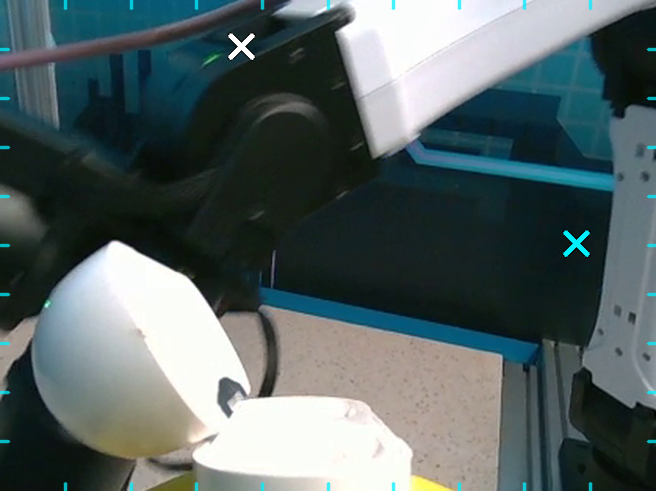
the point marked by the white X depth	7.9 in
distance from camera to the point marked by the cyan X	28.9 in
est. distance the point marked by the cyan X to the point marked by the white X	24.6 in
